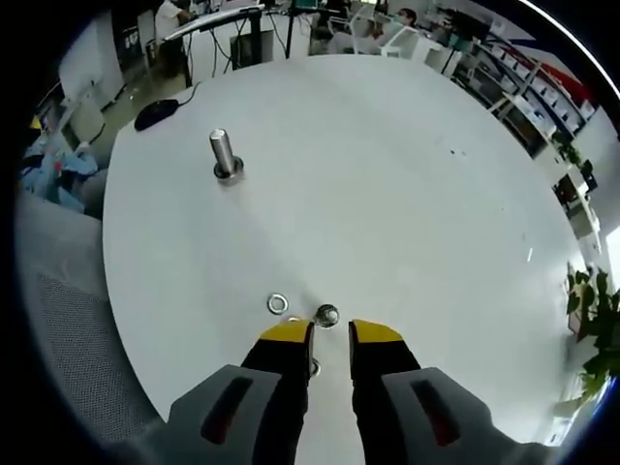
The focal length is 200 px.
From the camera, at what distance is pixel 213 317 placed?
15.8 cm

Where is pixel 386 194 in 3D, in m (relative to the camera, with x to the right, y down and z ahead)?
(0.075, -0.045, 0.241)

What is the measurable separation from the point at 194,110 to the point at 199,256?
0.979 ft

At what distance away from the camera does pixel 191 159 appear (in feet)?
0.754

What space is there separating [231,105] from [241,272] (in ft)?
0.996

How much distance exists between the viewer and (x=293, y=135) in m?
0.266

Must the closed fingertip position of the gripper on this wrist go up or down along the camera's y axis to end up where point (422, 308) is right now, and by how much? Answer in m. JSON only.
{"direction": "down", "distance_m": 0.027}

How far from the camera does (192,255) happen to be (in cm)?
17.9

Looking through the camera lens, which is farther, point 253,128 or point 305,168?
point 253,128

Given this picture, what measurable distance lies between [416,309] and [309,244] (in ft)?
0.426

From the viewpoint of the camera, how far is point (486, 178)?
0.990 feet

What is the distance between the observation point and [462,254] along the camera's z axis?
0.724ft

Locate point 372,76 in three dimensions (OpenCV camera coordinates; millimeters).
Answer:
(125, -407, 414)

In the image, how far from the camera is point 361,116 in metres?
0.309

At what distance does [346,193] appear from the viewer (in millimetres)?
233

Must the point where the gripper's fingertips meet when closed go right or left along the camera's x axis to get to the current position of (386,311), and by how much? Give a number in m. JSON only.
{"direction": "right", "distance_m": 0.048}

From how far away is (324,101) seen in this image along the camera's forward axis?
0.317 meters

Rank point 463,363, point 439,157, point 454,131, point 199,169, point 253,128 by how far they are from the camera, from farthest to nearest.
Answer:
point 454,131 > point 439,157 > point 253,128 > point 199,169 > point 463,363

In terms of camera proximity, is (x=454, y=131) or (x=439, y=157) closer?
(x=439, y=157)

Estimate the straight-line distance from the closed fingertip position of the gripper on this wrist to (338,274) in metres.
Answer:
0.066

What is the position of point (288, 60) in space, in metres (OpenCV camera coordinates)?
(-0.101, -0.467, 0.409)

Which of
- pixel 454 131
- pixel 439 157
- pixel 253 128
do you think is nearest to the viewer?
pixel 253 128

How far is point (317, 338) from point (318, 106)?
1.128 feet

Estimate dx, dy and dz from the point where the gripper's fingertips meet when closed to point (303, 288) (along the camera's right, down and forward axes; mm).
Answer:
(-31, -2, 55)

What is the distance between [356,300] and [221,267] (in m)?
0.134

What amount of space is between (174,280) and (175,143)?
0.221 meters

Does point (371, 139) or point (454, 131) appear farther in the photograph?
point (454, 131)
